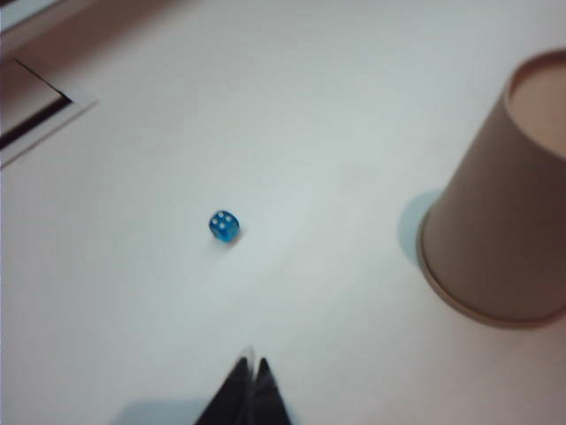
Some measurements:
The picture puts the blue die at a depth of 0.203 m.
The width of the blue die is 0.014 m.
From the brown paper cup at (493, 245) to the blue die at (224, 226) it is 0.121 m.
